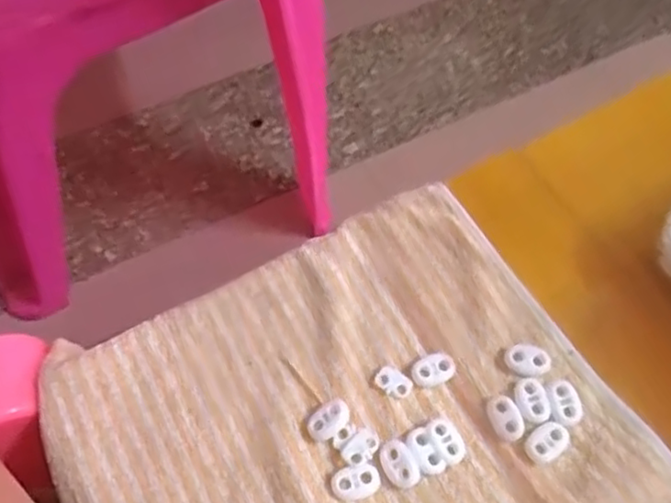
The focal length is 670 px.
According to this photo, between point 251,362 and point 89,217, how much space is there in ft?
2.255

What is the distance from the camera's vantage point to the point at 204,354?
340mm

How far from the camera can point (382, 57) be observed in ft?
3.714

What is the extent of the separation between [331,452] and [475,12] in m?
1.063

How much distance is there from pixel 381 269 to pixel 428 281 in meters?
0.026

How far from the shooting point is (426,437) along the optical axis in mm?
321

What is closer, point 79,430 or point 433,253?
point 79,430

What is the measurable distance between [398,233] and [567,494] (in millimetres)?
157

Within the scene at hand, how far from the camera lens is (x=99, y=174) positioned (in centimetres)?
95.1

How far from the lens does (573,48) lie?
3.840 ft

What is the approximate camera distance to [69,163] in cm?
95.1

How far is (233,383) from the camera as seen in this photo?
13.13 inches

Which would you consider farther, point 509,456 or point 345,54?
point 345,54

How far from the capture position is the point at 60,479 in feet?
1.042

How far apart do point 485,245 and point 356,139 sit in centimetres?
70.1

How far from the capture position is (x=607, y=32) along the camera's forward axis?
47.50 inches

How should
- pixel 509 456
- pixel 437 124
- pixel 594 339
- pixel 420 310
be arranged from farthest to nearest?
1. pixel 437 124
2. pixel 594 339
3. pixel 420 310
4. pixel 509 456

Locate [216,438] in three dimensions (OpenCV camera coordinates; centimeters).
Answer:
(-5.8, 9.0, 32.1)

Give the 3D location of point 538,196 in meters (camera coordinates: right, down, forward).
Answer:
(0.117, -0.032, 0.389)

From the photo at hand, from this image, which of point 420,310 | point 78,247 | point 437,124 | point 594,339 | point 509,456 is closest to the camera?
point 509,456

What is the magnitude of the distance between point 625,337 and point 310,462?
20.4cm

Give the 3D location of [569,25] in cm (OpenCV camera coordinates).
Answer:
(42.3, -40.9, 121.5)

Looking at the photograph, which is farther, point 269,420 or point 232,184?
point 232,184
